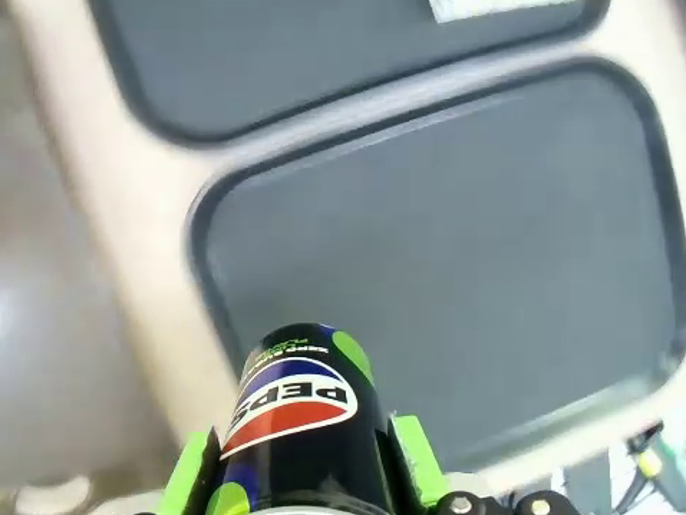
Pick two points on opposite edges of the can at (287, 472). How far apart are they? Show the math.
Real size: about 4.2 cm
Opposite edges: (216, 475), (391, 469)
Size in the image = sqrt((391 - 216)^2 + (475 - 469)^2) = 175 px
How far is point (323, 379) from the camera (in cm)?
14.4
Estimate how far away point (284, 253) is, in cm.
33.0
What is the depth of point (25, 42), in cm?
28.6
